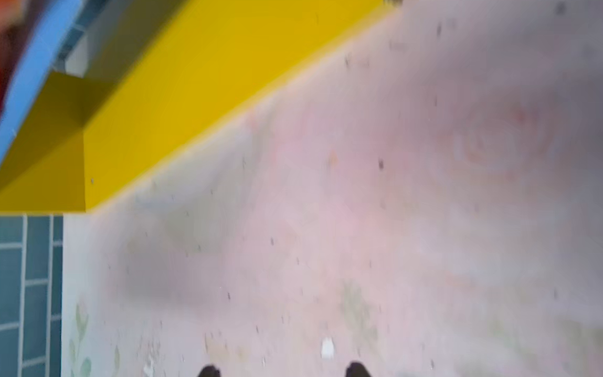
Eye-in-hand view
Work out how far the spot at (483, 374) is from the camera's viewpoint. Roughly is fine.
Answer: Depth: 6 in.
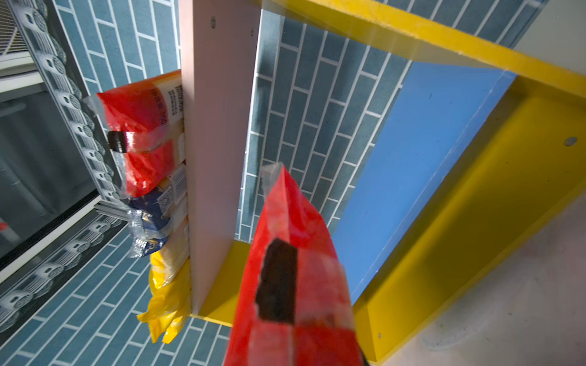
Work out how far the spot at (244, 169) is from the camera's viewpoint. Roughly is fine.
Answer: Depth: 23 in.
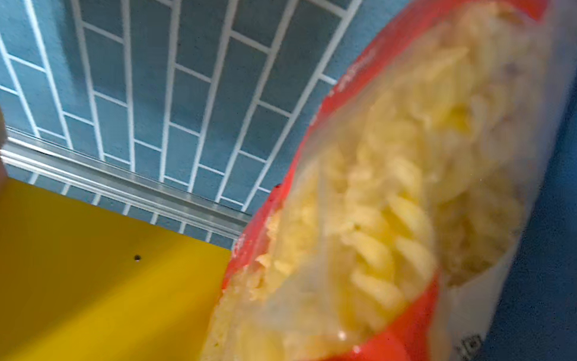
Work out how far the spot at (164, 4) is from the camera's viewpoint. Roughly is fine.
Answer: Depth: 14 in.
